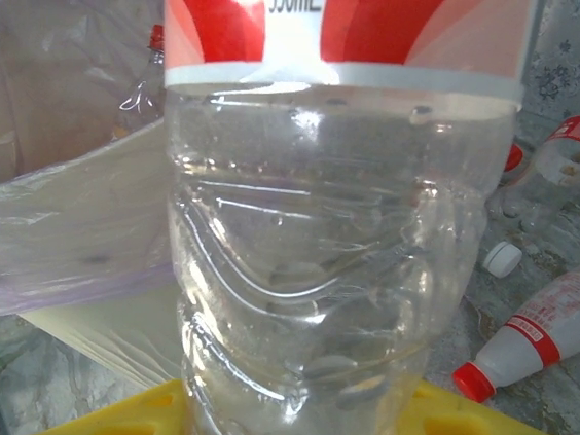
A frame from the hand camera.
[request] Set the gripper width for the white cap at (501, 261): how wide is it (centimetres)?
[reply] The white cap at (501, 261) has a width of 3 centimetres.
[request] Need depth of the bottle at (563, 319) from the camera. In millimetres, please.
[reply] The range from the camera to the bottle at (563, 319) is 311 millimetres.
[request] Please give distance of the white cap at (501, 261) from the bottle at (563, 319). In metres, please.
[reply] The straight-line distance between the white cap at (501, 261) and the bottle at (563, 319) is 0.07 metres.
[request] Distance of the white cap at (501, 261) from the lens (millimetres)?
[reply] The distance from the camera to the white cap at (501, 261) is 364 millimetres.
